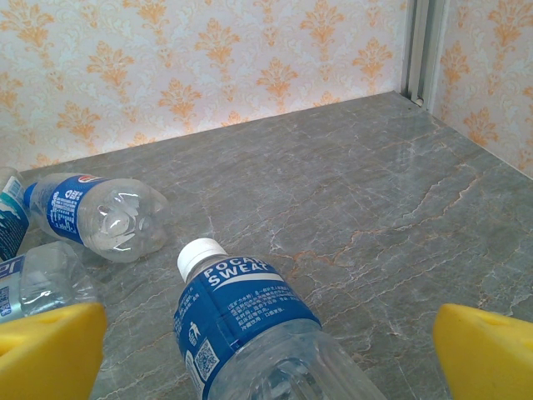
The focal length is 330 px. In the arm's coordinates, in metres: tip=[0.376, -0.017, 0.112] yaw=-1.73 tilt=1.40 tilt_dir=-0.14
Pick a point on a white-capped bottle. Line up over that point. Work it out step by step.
White-capped bottle: at (238, 321)
Where the gripper would land: (287, 378)
Gap right in the image ≈ -0.019 m
Gap up in the image ≈ 0.023 m
Image right, in the arm's axes = (cos(yaw), sin(yaw)) = (cos(-1.73), sin(-1.73)) = (-0.159, -0.987)
Image up, in the arm's axes = (-sin(yaw), cos(yaw)) = (0.987, -0.159)
Move = gap right × image right + gap up × image up = -0.019 × (-0.159, -0.987) + 0.023 × (0.987, -0.159) = (0.026, 0.015) m
New position = tip + move = (0.376, -0.017) + (0.026, 0.015) = (0.402, -0.002) m
Length of the move = √(0.026² + 0.015²) = 0.030 m
Lined up before the move (within 0.02 m)? 0.030 ≥ 0.02, so no
